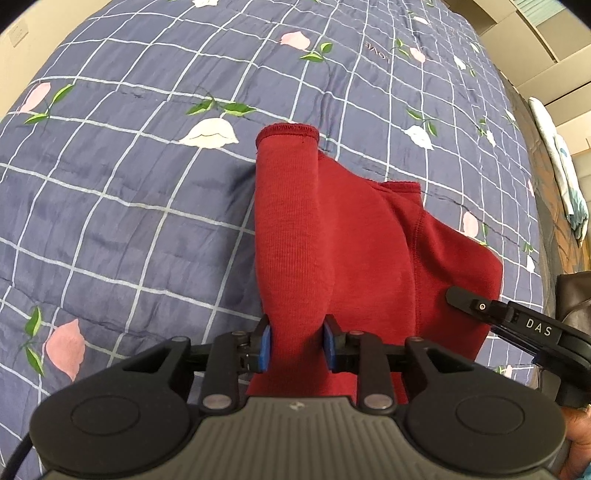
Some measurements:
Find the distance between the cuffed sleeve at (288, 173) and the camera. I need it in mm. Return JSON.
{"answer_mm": 159}
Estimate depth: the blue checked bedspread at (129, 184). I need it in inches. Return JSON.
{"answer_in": 7.8}
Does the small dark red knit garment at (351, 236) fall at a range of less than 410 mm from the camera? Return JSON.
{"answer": true}
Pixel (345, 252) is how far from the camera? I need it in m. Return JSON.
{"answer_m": 0.191}
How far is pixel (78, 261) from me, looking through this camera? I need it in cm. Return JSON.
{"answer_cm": 17.2}
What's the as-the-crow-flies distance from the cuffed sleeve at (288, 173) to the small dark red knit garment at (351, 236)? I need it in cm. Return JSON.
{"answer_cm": 6.8}
